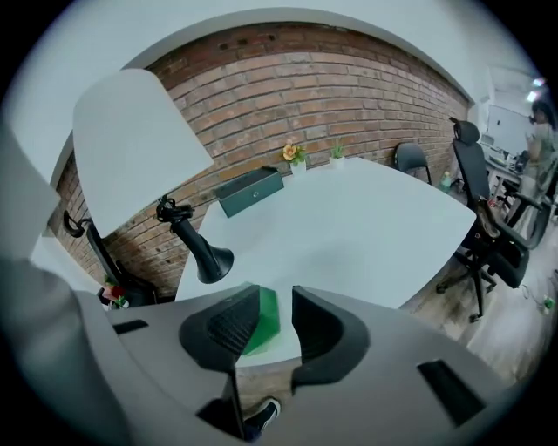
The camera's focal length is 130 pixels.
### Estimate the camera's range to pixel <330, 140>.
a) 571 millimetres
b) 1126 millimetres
a)

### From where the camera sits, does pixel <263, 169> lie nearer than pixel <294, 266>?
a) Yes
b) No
b)

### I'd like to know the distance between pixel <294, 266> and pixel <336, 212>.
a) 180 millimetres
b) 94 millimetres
a)

